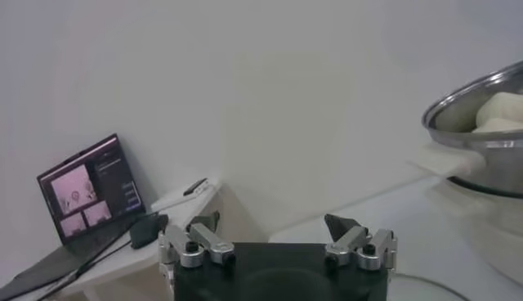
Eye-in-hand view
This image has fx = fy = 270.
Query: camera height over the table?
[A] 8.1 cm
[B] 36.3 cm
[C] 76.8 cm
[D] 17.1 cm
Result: B
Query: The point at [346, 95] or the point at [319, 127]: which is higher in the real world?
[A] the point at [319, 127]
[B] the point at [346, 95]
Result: B
